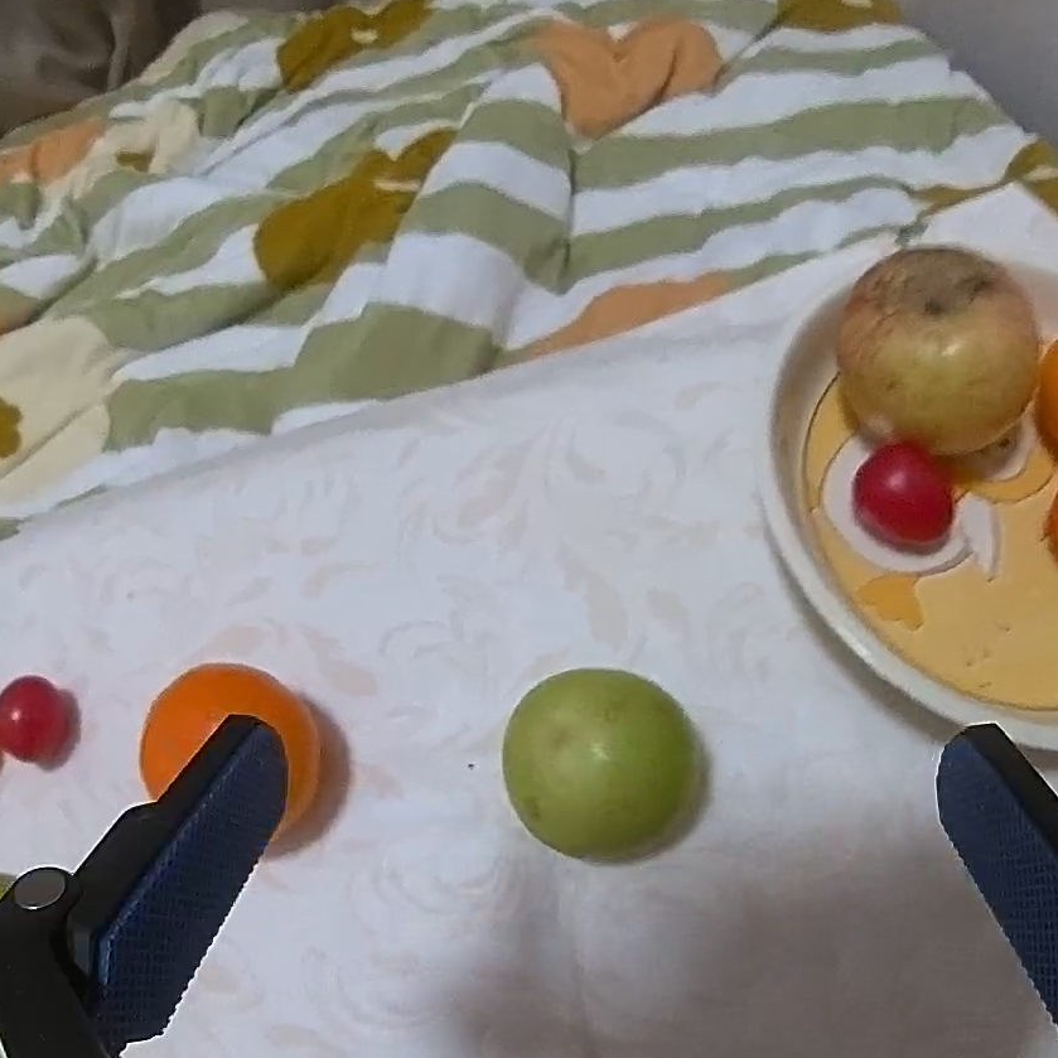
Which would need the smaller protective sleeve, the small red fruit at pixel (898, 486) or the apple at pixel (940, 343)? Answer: The small red fruit
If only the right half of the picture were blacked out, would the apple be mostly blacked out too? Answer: Yes
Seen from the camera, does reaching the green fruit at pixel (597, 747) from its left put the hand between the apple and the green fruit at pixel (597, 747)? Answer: No
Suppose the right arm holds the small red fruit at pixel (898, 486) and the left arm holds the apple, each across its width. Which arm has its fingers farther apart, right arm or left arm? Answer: Left arm
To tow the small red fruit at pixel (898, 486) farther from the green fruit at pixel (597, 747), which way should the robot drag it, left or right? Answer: Right
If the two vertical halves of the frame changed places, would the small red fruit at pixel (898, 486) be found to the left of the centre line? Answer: Yes
